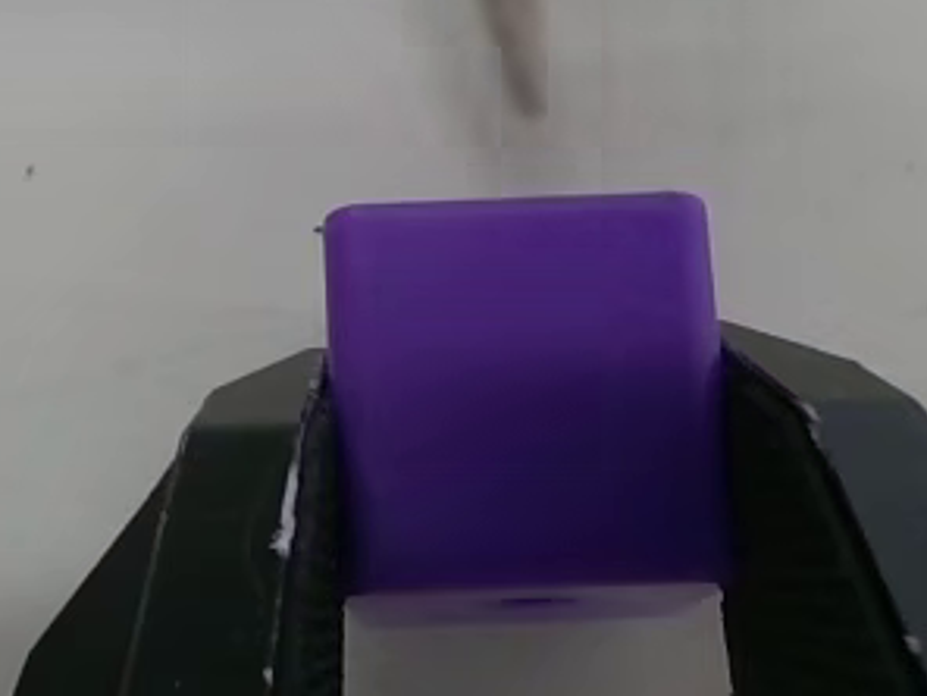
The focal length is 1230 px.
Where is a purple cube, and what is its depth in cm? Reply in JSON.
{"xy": [521, 343], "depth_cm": 8.5}
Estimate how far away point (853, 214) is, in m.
0.113
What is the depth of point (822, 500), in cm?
6.9
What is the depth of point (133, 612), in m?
0.066
